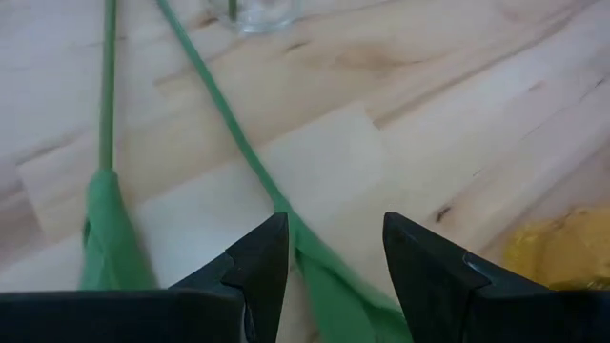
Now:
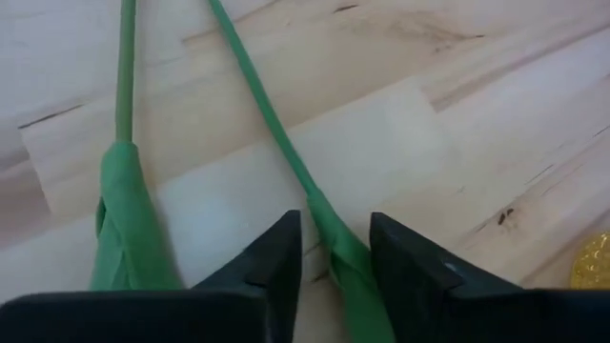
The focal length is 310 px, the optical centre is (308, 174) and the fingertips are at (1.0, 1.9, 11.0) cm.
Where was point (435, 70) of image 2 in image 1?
[378, 93]
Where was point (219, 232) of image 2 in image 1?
[193, 242]
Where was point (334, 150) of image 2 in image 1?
[294, 164]
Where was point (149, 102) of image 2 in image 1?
[129, 135]
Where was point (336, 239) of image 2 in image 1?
[299, 239]
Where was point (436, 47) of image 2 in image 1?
[378, 73]
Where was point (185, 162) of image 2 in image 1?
[161, 184]
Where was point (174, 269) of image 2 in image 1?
[151, 274]
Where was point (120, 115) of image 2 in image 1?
[103, 148]
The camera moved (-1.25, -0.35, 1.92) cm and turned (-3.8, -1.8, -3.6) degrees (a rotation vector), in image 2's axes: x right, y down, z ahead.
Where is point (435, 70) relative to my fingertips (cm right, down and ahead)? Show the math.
Match in image 1: (378, 93)
Lens distortion: small
Without the rotation = (378, 93) rotated by (3.8, 1.8, 3.6) degrees = (396, 75)
Shift in x = 396 - 435 = -39 px
Pixels from centre = 396 - 308 = 88 px
Depth = (focal length × move right - pixels from centre × move ahead) / shift = (310 × (-1.25) - 88 × 1.92) / (-39) = (-387.5 - 168.96) / (-39) = -556.46 / (-39) = 14.3 cm
Right of the camera = (x - centre x) × depth / focal length = (435 - 308) × 14.3 / 310 = 5.9 cm
Down from the camera = (y - centre y) × depth / focal length = (70 - 174) × 14.3 / 310 = -4.8 cm
From the fingertips = (right, down, depth) - fingertips = (5.9, -4.8, 14.3) - (1.0, 1.9, 11.0) = (4.9, -6.7, 3.3) cm
Between the fingers? no
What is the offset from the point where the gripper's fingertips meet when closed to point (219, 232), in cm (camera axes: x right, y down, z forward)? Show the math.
Match in image 1: (193, 242)
Lens distortion: small, but there's too little parallax to triangulate reliably
Depth ≈ 9.9 cm
Right of the camera = (x - centre x) × depth / focal length = (219 - 308) × 9.9 / 310 = -2.8 cm
Down from the camera = (y - centre y) × depth / focal length = (232 - 174) × 9.9 / 310 = 1.9 cm
From the fingertips = (right, down, depth) - fingertips = (-2.8, 1.9, 9.9) - (1.0, 1.9, 11.0) = (-3.8, 0.0, -1.1) cm
Between the fingers? maybe
